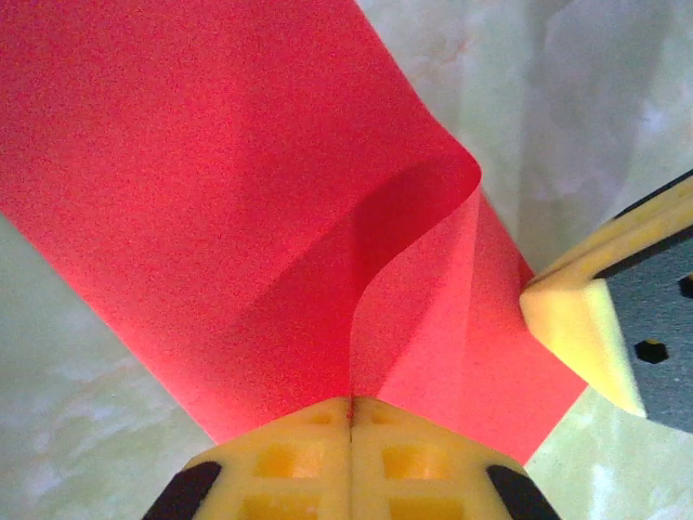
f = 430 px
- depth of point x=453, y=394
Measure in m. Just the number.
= 0.121
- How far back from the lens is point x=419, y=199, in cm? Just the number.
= 11.9
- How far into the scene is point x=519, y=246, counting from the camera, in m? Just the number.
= 0.132
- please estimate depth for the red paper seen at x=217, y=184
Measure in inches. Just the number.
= 4.0
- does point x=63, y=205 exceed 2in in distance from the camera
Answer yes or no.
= Yes
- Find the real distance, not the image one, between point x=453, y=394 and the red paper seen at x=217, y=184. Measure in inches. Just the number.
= 3.4
